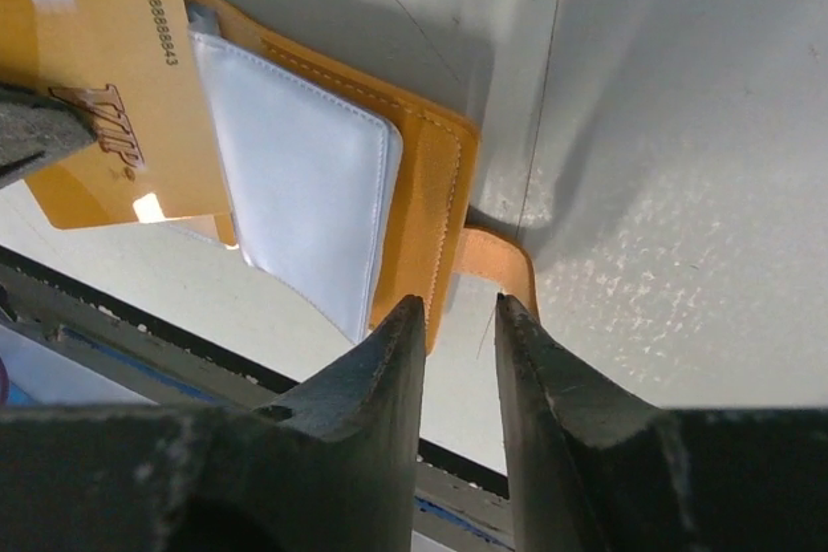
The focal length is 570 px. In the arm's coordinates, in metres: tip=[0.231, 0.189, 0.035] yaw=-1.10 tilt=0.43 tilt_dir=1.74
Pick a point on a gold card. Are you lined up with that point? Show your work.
Gold card: at (56, 19)
Going straight down, the gripper lands at: (490, 252)
Gap right in the picture ≈ -0.101 m
Gap up in the picture ≈ 0.062 m
Picture right, in the arm's axes = (cos(yaw), sin(yaw)) = (cos(-1.10), sin(-1.10)) = (0.454, -0.891)
Picture up, in the arm's axes = (-sin(yaw), cos(yaw)) = (0.891, 0.454)
Move = gap right × picture right + gap up × picture up = -0.101 × (0.454, -0.891) + 0.062 × (0.891, 0.454) = (0.009, 0.118) m
Goal = tip + move = (0.231, 0.189) + (0.009, 0.118) = (0.240, 0.307) m
Distance to move = √(0.009² + 0.118²) = 0.118 m
Lined up (within 0.02 m)? 0.118 ≥ 0.02, so no
